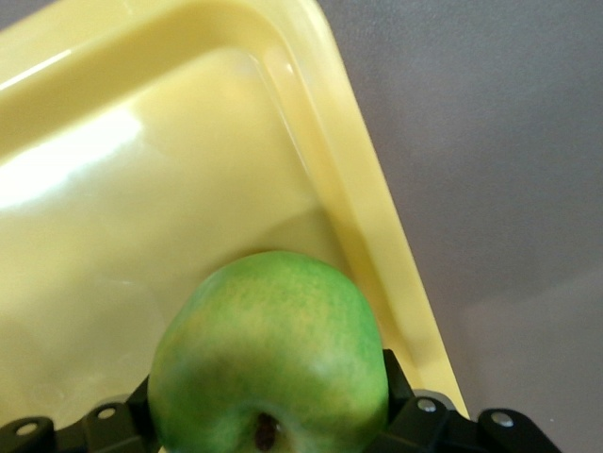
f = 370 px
Q1. how much further back is the surface at (575, 373) compared to the small round yellow-green apple seen at (271, 354)
I need it in m.
A1. Approximately 0.096 m.

Q2. Determine whether the surface at (549, 362) is positioned farther from the camera than the surface at (460, 109).
A2. Yes.

Q3. What depth would a depth sensor at the camera report for the surface at (268, 367)? I need it in m.
A3. Approximately 0.104 m.

Q4. How far does the surface at (321, 248) sit from the small round yellow-green apple seen at (271, 354)? I need it in m.
A4. Approximately 0.061 m.

Q5. At what distance from the camera does the surface at (321, 248) appear? I need it in m.
A5. Approximately 0.157 m.

Q6. For the log: distance between the surface at (268, 367) and the surface at (457, 215)? I need it in m.
A6. Approximately 0.107 m.

